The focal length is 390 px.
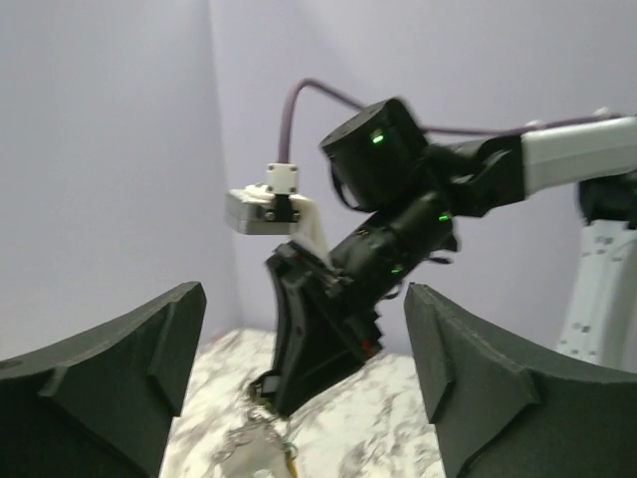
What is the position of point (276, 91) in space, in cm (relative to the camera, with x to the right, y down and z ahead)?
(-10.8, -36.1, 92.0)

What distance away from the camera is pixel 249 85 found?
0.949 meters

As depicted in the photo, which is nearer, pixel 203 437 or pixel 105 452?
pixel 105 452

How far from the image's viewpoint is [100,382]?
83mm

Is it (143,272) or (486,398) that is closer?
(486,398)

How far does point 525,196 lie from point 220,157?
0.835 meters

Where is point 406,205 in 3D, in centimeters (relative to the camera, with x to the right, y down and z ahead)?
(6.4, -2.9, 29.7)

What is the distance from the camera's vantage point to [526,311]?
760 millimetres

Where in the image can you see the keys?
(254, 438)

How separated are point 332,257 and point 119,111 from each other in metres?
0.668

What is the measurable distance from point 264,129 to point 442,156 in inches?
28.81

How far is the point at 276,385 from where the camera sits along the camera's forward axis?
0.301 meters

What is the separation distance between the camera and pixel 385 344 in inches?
35.46

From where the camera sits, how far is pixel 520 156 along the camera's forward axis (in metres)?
0.305

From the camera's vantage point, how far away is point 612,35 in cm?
62.0

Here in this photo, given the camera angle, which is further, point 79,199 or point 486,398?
point 79,199

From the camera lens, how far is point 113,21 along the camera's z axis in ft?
2.395

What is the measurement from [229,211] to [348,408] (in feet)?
1.695
